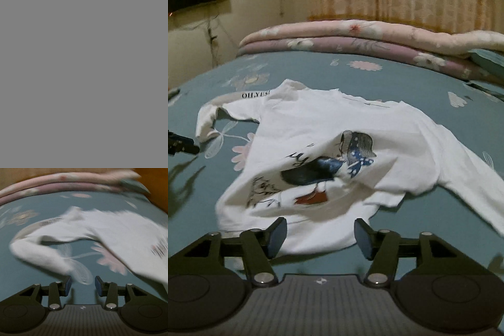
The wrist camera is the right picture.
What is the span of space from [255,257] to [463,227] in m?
0.277

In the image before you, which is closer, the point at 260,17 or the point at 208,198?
the point at 208,198

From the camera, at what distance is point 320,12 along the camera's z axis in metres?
2.037

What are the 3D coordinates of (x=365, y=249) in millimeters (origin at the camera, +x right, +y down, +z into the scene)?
(17, 45, 102)

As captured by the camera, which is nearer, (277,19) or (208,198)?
(208,198)

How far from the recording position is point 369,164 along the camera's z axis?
0.247 metres

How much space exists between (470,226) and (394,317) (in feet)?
0.888

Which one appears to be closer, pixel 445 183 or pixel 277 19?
pixel 445 183

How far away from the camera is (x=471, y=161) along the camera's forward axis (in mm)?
309

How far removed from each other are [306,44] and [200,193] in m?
1.081

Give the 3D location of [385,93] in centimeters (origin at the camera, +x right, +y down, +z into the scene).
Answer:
(14.6, -21.8, 52.4)

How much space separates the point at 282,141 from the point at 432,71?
84.3 cm

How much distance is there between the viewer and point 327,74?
647mm

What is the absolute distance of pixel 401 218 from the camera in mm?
244

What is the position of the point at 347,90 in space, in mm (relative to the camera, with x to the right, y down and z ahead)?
(37, -225, 532)

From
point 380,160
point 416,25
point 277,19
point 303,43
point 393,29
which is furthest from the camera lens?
point 277,19

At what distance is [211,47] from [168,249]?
2.064m

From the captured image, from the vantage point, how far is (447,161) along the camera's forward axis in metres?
0.307

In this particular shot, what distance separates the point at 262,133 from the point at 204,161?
0.138m

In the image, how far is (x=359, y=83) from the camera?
0.576 metres

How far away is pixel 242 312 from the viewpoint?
0.035 meters

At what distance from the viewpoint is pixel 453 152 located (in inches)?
12.68

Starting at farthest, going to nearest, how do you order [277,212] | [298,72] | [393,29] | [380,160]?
1. [393,29]
2. [298,72]
3. [380,160]
4. [277,212]
